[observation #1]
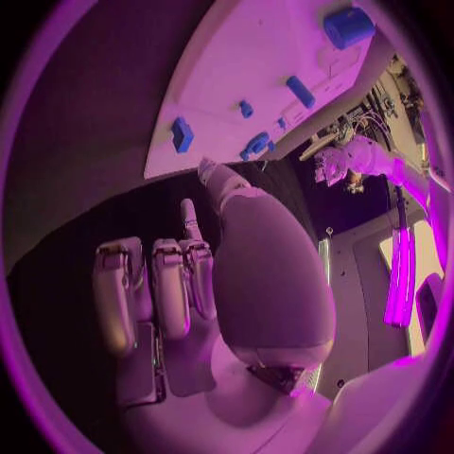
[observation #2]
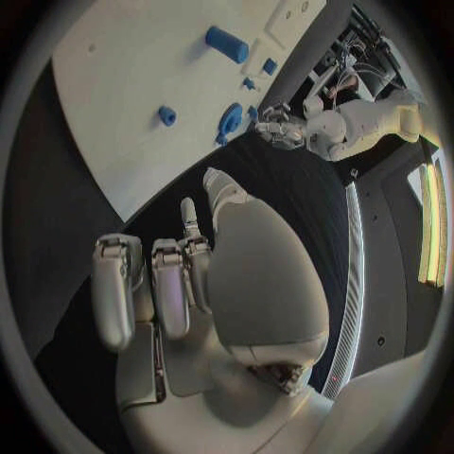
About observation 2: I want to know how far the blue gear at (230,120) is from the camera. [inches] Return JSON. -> {"result_in": 8.7}
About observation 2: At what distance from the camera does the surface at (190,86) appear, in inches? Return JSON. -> {"result_in": 3.9}
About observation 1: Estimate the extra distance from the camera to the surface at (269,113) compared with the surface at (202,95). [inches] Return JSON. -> {"result_in": 3.7}
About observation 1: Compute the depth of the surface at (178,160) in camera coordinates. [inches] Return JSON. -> {"result_in": 7.1}
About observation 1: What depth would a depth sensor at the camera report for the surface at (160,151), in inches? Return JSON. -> {"result_in": 5.4}
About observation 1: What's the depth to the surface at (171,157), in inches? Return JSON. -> {"result_in": 6.4}
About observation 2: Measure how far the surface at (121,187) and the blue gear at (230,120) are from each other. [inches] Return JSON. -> {"result_in": 8.4}
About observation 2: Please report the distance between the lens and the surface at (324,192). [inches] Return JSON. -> {"result_in": 49.2}
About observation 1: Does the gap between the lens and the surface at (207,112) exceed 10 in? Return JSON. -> {"result": false}
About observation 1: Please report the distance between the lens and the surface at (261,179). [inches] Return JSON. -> {"result_in": 45.9}
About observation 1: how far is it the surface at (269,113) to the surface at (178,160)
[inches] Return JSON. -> {"result_in": 6.8}
